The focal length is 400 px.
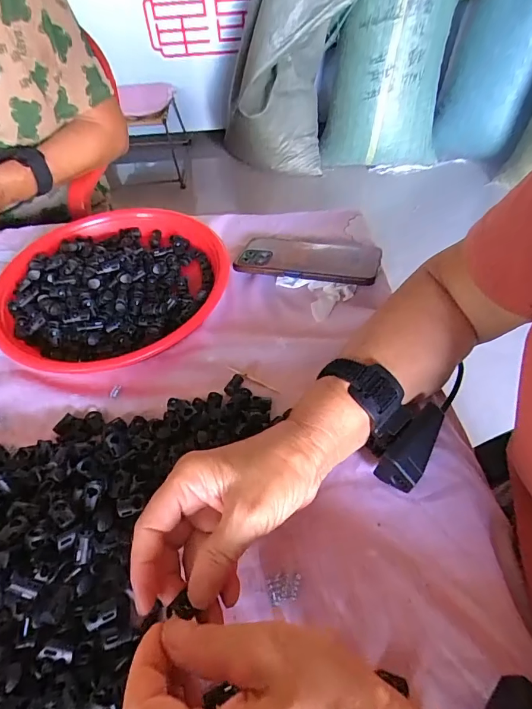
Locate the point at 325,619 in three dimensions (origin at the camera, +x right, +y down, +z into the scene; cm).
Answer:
(3.9, 17.3, 26.2)

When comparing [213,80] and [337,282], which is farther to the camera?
[213,80]

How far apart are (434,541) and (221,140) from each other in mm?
1902

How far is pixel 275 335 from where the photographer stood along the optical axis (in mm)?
412

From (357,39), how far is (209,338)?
133.9 centimetres

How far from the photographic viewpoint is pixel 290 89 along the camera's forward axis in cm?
139.5

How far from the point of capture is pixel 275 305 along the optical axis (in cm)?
44.3

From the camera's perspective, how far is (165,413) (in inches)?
13.81

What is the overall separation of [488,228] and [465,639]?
0.288 metres

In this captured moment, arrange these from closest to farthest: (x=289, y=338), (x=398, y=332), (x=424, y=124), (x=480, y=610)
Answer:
(x=480, y=610), (x=398, y=332), (x=289, y=338), (x=424, y=124)

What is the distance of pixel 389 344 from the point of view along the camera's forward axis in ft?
1.042

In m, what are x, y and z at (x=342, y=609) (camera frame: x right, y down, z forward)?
(0.051, 0.169, 0.265)

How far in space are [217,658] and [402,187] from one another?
66.19 inches

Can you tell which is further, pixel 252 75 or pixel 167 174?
pixel 167 174

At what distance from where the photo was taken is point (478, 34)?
4.408 ft

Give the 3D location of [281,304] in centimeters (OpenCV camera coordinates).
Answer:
(1.7, -5.6, 44.4)

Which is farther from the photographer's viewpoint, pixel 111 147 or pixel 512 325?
pixel 111 147

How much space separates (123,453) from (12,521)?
0.273 feet

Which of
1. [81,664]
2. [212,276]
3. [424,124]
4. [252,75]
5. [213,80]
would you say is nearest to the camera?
[81,664]

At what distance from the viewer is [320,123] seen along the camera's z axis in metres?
1.529

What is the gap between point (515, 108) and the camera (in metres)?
1.334

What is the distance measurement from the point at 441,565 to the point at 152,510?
0.202m

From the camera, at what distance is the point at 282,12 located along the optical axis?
3.927ft
